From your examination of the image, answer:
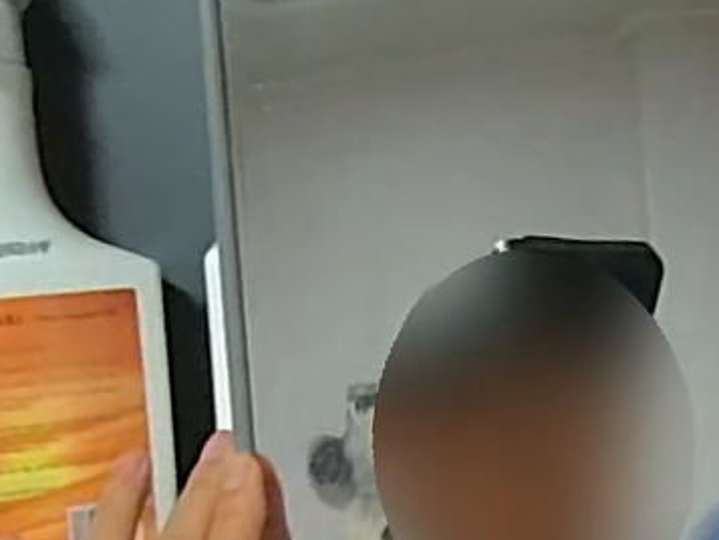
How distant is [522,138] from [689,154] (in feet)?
1.111

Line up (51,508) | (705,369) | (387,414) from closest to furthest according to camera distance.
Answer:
(51,508), (387,414), (705,369)

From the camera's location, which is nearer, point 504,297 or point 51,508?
point 51,508

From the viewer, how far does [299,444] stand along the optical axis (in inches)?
89.46

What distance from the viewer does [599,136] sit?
247.4cm

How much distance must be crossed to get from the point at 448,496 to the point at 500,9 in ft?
5.639

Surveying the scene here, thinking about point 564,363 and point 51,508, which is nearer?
point 51,508

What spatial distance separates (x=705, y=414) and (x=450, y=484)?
1.991 m

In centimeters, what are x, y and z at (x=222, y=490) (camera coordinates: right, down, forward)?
(-4.1, 6.5, 35.7)

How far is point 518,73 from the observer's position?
240.3 centimetres

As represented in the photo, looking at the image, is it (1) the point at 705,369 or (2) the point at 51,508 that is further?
(1) the point at 705,369

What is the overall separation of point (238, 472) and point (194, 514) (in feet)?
0.059

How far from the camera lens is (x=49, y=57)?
454 millimetres

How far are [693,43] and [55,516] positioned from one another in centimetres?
216.5

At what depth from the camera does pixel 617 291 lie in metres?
0.755

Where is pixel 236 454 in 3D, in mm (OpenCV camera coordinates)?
(-37, 56, 366)

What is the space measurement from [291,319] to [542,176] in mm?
720

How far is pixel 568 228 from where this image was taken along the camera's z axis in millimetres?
2552

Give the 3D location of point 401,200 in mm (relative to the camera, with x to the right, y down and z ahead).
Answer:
(86, -141, 2462)

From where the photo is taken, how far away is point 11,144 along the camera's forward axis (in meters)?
0.433

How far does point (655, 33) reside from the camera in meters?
2.369

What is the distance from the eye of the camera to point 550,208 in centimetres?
253.1

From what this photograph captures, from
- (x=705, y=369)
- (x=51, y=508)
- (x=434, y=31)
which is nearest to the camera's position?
(x=51, y=508)
